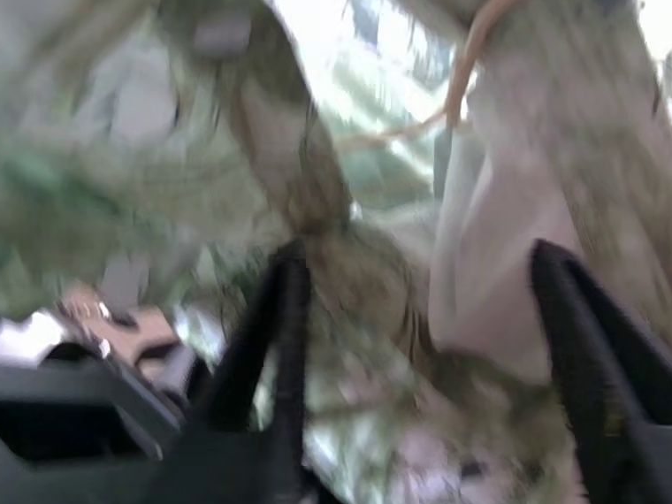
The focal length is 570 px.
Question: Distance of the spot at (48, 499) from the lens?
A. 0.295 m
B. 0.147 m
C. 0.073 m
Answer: A. 0.295 m

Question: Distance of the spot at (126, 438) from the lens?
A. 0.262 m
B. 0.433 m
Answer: B. 0.433 m

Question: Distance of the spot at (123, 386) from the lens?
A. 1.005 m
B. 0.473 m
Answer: B. 0.473 m

